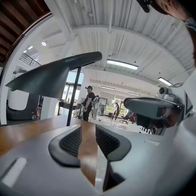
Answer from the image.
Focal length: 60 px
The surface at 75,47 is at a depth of 1.36 metres.
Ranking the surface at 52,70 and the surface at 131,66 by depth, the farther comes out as the surface at 131,66.
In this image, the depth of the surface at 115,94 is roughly 4.87 metres.
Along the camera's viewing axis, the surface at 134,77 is 2.76 metres out.
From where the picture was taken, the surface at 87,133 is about 0.54 metres away.
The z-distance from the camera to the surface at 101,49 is 1.72 metres.
